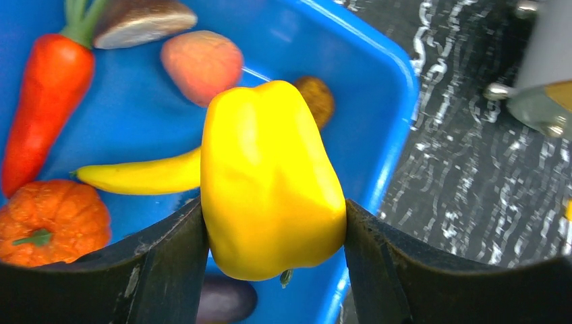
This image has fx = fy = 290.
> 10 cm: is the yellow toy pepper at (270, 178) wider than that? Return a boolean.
False
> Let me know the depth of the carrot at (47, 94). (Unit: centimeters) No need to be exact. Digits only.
22
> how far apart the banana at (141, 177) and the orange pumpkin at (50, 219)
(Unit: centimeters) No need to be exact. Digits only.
7
